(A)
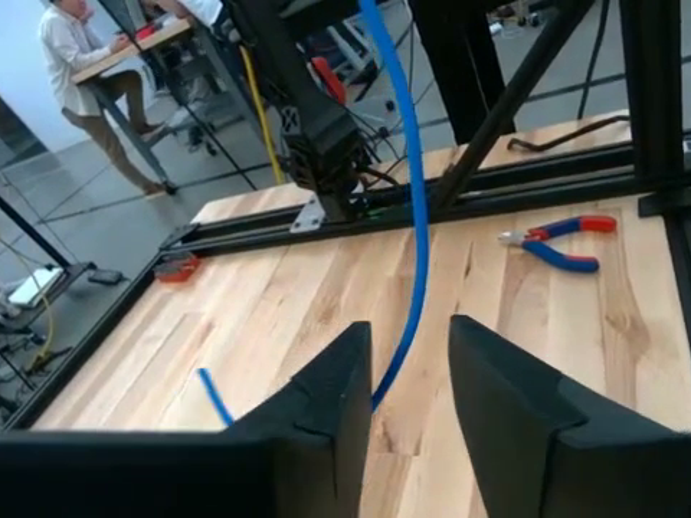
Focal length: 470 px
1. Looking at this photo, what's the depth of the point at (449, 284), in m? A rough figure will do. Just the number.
0.5
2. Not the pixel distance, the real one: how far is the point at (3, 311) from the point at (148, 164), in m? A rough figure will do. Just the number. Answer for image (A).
1.3
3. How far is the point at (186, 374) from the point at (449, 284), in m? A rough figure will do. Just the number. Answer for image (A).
0.3
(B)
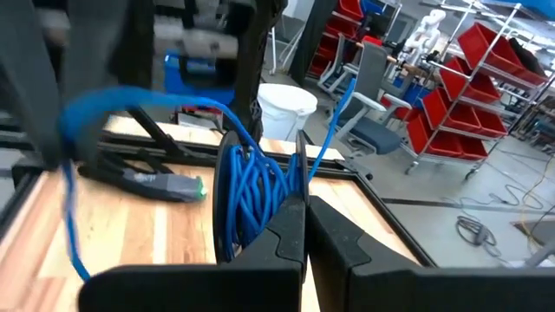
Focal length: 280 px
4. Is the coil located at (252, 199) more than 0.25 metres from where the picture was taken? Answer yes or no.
no
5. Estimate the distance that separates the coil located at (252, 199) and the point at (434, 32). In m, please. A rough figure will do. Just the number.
3.7
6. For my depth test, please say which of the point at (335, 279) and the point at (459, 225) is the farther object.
point at (459, 225)
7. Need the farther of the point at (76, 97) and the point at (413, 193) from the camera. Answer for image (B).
point at (413, 193)
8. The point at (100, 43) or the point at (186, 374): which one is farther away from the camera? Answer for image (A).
point at (100, 43)
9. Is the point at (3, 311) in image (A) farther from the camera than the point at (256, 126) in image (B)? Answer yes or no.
yes
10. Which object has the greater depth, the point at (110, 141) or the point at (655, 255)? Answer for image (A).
point at (110, 141)
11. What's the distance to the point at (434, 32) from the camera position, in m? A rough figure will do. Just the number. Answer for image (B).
3.1
